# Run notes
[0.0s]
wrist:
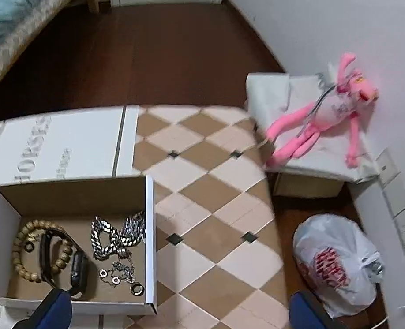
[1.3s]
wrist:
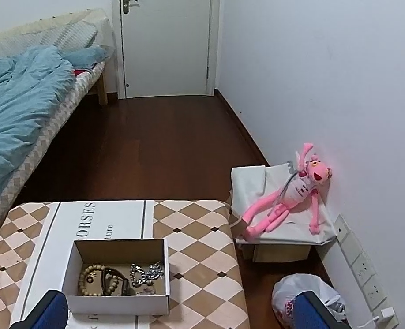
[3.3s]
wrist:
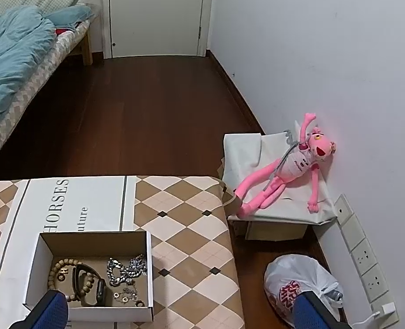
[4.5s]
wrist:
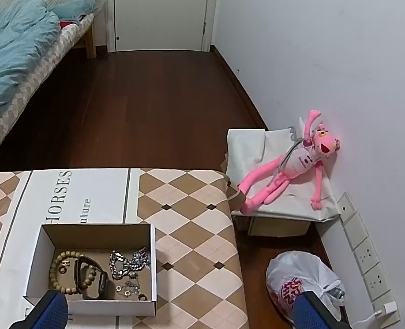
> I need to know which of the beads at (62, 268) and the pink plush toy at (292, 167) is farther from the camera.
The pink plush toy
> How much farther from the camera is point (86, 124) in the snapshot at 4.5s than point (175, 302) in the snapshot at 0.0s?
1171 mm
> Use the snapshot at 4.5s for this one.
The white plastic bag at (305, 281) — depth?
About 697 mm
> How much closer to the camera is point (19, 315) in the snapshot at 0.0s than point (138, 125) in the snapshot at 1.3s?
1843 mm
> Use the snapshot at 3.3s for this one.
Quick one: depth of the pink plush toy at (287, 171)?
About 929 mm
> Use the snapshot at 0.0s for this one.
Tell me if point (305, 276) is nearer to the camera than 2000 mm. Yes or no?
Yes
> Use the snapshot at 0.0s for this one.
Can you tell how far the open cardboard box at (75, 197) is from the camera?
About 263 mm
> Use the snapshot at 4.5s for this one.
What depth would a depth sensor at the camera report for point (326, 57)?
About 860 mm
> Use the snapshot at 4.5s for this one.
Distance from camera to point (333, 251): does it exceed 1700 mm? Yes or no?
No
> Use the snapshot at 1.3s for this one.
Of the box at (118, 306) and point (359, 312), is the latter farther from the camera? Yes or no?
Yes
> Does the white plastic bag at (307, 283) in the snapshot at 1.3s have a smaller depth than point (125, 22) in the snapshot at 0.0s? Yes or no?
Yes
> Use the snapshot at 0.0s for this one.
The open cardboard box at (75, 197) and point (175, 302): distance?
About 151 mm
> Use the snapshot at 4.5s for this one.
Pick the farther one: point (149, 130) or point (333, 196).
Point (149, 130)
